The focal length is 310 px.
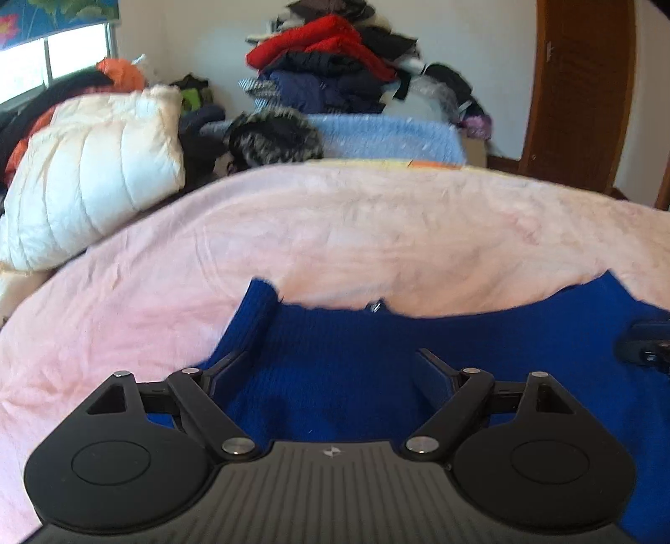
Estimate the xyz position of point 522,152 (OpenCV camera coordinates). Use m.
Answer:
(1.323, -0.873, 1.767)

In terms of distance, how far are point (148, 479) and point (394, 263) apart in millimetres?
222

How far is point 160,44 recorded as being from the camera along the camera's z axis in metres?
1.593

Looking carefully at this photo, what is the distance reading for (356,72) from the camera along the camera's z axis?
1140mm

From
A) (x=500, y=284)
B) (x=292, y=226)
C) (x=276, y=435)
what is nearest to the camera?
(x=276, y=435)

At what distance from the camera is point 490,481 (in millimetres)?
44

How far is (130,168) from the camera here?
28.1 centimetres

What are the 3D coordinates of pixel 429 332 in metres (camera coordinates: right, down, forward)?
(0.059, 0.033, 0.184)

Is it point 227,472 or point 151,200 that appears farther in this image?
point 151,200

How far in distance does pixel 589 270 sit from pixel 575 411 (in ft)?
0.821

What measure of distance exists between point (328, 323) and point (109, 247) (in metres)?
0.262

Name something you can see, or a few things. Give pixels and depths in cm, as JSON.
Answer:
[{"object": "pink bedspread", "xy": [356, 234], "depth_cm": 27.4}, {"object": "blue knit garment", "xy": [335, 368], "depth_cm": 16.3}]

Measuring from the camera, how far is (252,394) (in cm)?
14.9

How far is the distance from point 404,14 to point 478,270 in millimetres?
1976

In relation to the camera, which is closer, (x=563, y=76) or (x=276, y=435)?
(x=276, y=435)

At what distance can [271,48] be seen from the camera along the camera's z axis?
1.172 m

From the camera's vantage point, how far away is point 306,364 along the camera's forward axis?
165 millimetres

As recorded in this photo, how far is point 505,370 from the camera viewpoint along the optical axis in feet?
0.528
